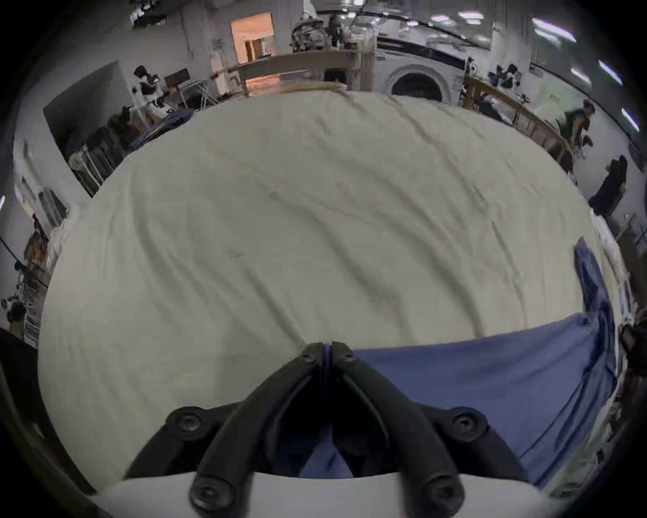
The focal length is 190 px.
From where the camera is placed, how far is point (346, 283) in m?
0.137

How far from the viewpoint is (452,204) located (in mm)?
178

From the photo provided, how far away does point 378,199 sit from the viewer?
0.180 metres

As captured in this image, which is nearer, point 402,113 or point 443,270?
point 443,270

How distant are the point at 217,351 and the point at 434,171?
0.303m

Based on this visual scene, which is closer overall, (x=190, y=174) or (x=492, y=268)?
(x=492, y=268)

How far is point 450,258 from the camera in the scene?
14.6cm

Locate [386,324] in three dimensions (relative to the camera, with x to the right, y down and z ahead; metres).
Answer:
(0.043, 0.044, 0.122)

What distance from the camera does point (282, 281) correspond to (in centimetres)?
13.8

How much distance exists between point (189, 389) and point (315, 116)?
44.4 centimetres

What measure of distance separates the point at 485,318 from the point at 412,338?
0.242 feet

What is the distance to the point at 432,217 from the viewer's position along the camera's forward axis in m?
0.169

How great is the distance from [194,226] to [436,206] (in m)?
0.255

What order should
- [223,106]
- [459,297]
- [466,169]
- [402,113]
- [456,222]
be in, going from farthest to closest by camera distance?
[223,106] > [402,113] > [466,169] > [456,222] > [459,297]

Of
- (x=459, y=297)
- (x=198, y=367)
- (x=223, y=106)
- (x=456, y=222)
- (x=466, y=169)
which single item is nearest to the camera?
(x=198, y=367)

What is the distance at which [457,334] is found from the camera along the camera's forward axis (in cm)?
11.5

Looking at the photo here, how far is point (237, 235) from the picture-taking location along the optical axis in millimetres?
160

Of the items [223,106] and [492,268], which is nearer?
[492,268]

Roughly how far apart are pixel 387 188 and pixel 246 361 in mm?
202

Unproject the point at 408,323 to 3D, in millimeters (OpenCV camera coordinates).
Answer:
(59, 45, 121)

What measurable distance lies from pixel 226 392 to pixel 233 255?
0.106m

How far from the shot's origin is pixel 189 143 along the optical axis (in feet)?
0.977

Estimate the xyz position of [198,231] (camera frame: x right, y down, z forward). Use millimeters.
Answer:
(-125, -28, 165)
